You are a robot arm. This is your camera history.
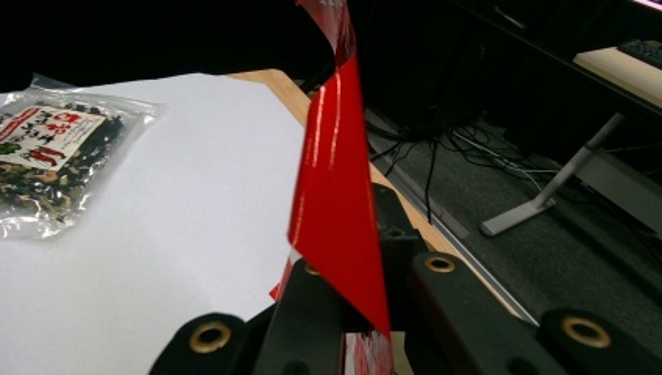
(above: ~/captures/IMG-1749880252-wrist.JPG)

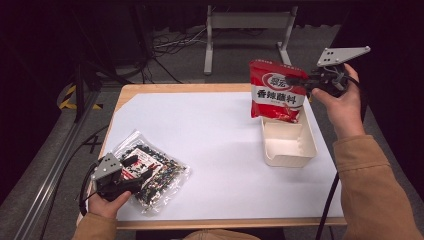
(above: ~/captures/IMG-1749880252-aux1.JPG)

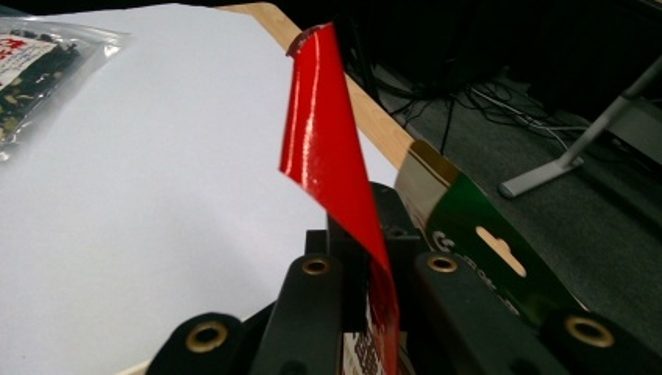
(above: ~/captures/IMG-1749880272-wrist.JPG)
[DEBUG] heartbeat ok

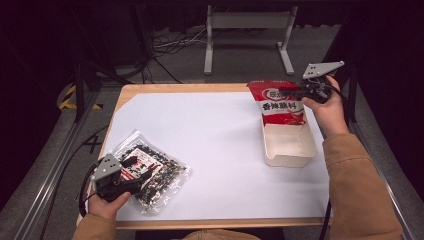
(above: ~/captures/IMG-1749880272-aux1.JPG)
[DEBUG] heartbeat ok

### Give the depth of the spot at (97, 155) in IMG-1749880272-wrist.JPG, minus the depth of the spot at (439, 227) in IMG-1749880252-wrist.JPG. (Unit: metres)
-1.09 m.

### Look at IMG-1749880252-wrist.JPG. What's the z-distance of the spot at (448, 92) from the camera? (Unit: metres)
1.59 m.

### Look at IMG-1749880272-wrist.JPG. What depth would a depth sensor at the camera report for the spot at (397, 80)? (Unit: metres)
1.73 m.

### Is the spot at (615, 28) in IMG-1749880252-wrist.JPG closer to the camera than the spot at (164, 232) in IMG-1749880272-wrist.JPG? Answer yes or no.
No.

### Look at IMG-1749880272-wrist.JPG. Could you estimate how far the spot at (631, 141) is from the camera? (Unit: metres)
1.26 m.

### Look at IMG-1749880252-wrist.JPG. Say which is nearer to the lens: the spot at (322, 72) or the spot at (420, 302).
The spot at (420, 302).

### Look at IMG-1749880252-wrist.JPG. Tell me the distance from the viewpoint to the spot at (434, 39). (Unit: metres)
1.45 m.

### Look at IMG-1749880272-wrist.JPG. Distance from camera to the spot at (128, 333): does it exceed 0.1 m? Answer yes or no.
Yes.

